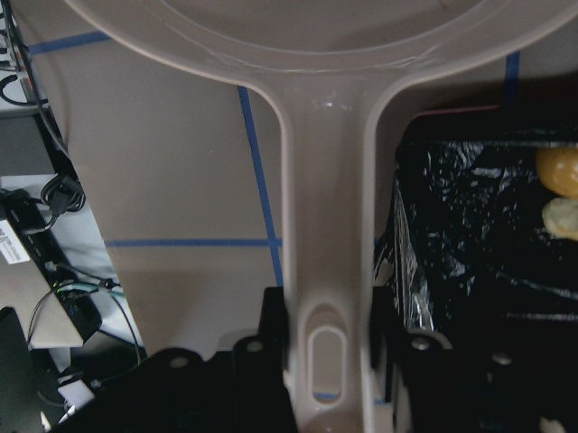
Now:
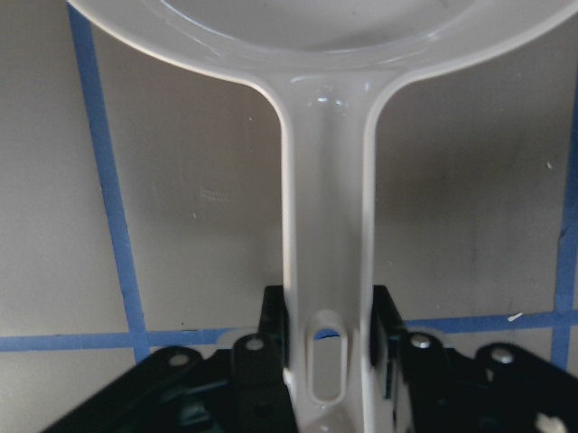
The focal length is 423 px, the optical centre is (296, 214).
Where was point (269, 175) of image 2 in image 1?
out of view
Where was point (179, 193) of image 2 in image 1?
out of view
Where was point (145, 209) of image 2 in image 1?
out of view
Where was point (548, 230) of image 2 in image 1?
out of view
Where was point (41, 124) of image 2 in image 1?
out of view
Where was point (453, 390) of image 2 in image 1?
on the gripper
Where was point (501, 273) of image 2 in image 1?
out of view
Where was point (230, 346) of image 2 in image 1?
on the gripper
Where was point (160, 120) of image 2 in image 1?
out of view
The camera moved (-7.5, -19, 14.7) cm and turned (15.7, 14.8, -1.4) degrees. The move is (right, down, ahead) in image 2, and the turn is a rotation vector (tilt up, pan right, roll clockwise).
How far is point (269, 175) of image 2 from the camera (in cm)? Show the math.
Same point in image 1: out of view, so can't triangulate
Depth ~ 21.5 cm
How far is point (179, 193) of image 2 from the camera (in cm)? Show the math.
Same point in image 1: out of view, so can't triangulate
Depth ~ 21.9 cm
